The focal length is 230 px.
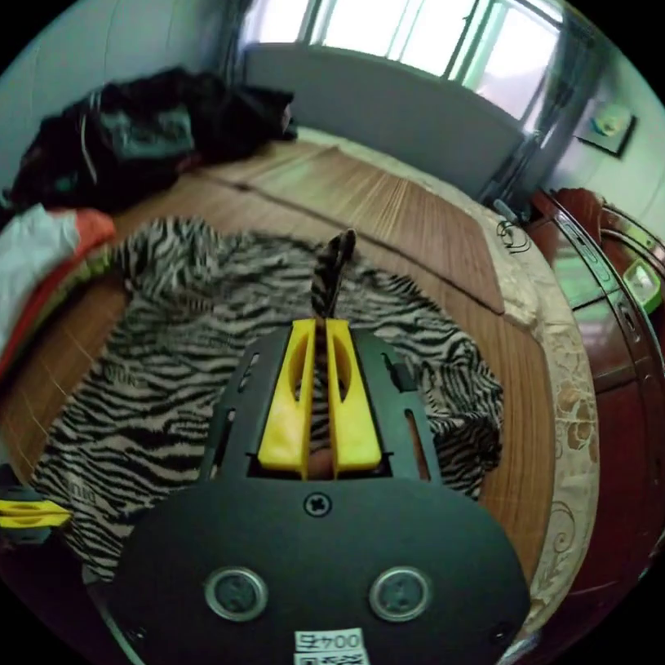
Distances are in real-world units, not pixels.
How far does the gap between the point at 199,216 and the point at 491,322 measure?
72.5 cm

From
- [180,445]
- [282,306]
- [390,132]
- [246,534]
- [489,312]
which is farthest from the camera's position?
[390,132]

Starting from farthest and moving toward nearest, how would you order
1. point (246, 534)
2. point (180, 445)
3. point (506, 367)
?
point (506, 367) → point (180, 445) → point (246, 534)

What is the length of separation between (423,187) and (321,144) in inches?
20.20

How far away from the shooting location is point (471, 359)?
0.38m

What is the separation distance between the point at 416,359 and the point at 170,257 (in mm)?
424

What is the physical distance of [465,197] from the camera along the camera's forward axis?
3.280 ft

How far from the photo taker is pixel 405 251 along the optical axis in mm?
511

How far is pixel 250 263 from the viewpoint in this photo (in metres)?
0.36

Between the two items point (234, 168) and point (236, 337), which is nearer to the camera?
point (236, 337)

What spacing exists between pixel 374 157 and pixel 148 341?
46.73 inches

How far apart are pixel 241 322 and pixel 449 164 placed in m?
1.92

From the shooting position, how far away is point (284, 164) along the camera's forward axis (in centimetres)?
62.4

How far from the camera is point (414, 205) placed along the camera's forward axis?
0.70 m

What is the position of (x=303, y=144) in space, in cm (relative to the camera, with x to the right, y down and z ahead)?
(-11.8, -82.6, 80.3)

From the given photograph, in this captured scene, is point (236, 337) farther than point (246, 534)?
Yes

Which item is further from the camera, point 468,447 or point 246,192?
point 246,192

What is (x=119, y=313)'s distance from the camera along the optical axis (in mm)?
255

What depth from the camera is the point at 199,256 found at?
0.31 m

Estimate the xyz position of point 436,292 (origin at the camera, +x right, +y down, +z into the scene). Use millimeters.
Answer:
(229, -88, 472)

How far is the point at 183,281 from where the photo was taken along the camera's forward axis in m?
0.28

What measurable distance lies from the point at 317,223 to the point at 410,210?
14.67 inches

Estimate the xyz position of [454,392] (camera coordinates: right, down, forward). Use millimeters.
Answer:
(198, 97, 334)
